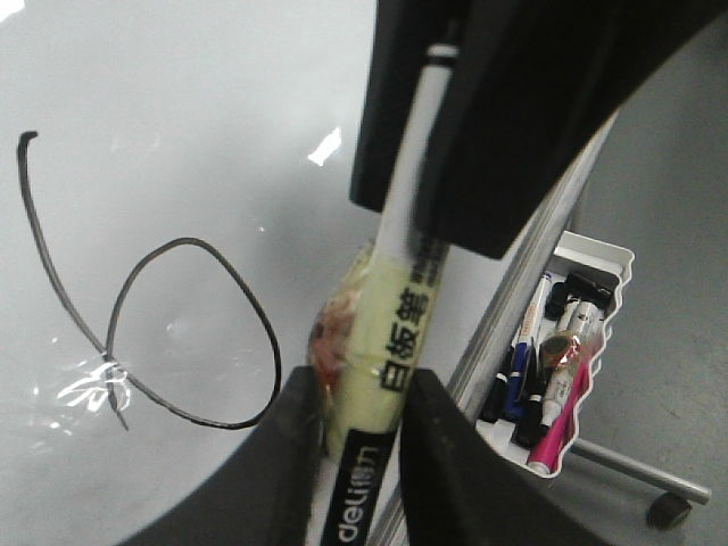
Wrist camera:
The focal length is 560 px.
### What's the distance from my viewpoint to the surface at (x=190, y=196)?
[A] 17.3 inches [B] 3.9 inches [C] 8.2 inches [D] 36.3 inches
[C]

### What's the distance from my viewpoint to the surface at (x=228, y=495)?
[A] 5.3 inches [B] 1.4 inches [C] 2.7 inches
[C]

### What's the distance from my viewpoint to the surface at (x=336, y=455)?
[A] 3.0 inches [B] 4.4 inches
[B]

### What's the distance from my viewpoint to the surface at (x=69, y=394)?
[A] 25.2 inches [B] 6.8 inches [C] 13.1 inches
[B]

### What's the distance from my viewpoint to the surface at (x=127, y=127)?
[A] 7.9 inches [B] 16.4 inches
[A]

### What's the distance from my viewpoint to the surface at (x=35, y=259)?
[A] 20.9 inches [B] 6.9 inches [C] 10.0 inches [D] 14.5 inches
[B]

